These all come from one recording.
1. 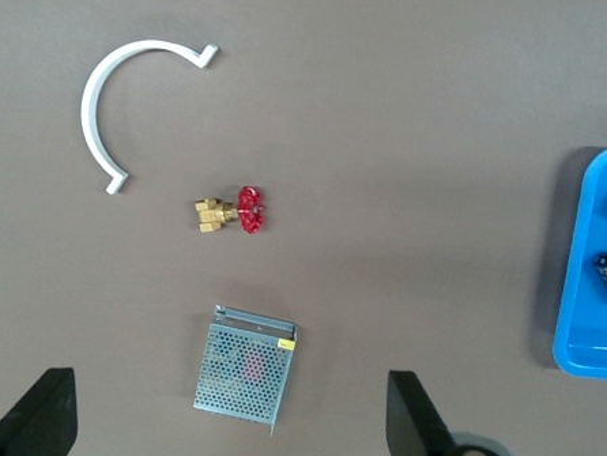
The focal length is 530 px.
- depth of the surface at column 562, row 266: 0.63 m
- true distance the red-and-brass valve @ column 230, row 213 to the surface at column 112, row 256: 0.16 m
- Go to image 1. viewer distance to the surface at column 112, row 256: 0.61 m
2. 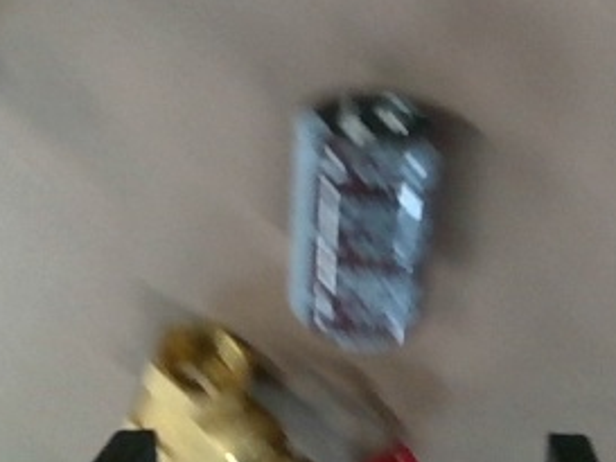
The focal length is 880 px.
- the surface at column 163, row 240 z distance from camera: 0.22 m
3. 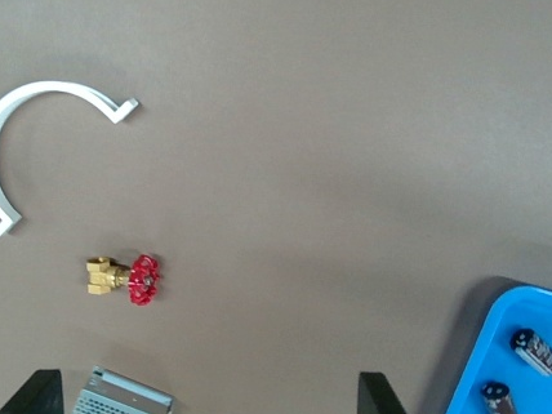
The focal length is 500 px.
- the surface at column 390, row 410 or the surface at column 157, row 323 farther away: The surface at column 157, row 323
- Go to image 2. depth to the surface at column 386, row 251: 0.17 m
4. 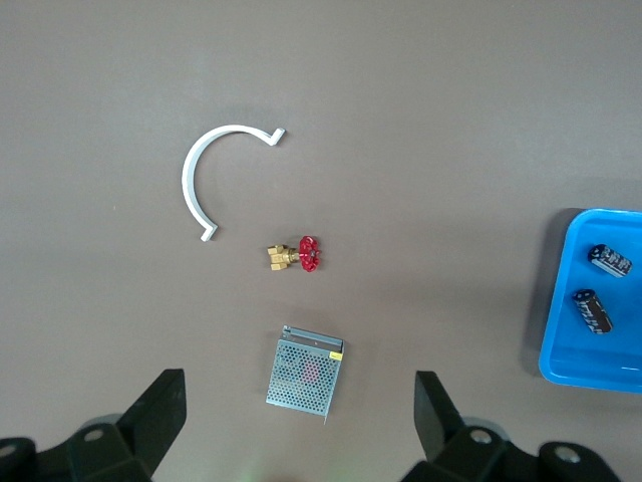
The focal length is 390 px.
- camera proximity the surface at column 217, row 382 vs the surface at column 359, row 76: The surface at column 359, row 76
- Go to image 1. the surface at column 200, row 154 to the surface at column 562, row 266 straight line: 0.43 m
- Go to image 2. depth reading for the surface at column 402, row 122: 0.17 m
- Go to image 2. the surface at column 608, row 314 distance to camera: 0.19 m
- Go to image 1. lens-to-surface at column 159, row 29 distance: 0.55 m
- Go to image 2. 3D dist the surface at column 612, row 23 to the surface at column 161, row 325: 0.14 m
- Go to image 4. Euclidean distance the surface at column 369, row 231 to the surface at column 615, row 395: 0.46 m
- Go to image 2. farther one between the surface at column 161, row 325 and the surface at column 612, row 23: The surface at column 161, row 325
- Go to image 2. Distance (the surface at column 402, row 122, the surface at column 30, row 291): 0.13 m
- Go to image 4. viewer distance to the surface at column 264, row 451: 0.66 m
